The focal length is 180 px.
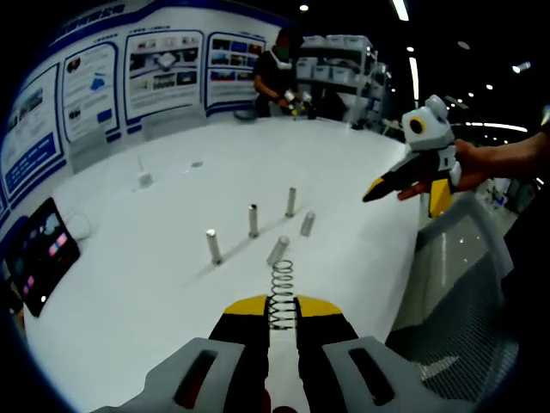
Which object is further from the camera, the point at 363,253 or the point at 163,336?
the point at 363,253

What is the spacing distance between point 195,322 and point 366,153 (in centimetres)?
88.7

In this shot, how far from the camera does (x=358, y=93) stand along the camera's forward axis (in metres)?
1.737

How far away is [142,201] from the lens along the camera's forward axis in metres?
0.342

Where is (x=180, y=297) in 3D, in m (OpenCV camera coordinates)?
(-0.126, 0.111, 0.192)

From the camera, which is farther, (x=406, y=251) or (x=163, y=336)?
(x=406, y=251)

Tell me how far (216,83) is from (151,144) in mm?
1698

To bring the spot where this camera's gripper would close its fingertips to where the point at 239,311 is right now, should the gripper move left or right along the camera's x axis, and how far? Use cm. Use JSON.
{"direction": "left", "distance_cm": 2.3}

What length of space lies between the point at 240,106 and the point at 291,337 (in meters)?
2.748

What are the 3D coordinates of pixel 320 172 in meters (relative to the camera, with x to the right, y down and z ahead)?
(0.127, -0.113, 0.520)

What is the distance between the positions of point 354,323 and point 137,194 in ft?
1.723

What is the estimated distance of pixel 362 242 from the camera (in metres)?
0.298

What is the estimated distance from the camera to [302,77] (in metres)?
2.239

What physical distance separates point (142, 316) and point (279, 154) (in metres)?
0.590

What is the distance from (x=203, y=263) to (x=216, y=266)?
0.067 ft

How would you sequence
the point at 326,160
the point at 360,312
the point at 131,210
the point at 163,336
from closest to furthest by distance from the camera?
the point at 163,336 < the point at 360,312 < the point at 131,210 < the point at 326,160

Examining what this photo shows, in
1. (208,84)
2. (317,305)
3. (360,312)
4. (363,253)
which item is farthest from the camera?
(208,84)

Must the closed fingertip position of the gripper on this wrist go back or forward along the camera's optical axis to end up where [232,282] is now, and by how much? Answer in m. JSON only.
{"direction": "forward", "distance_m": 0.107}

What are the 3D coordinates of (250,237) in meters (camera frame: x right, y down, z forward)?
(-0.044, 0.044, 0.291)

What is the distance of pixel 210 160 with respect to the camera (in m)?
0.537

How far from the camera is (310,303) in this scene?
9.4cm

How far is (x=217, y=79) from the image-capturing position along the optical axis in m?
1.792

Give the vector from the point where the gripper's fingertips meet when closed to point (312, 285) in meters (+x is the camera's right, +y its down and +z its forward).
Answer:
(0.043, 0.041, 0.113)

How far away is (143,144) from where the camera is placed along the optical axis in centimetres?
73.1

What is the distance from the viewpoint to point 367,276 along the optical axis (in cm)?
23.9

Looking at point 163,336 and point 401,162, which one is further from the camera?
point 401,162

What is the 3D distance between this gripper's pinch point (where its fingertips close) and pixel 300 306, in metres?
0.027
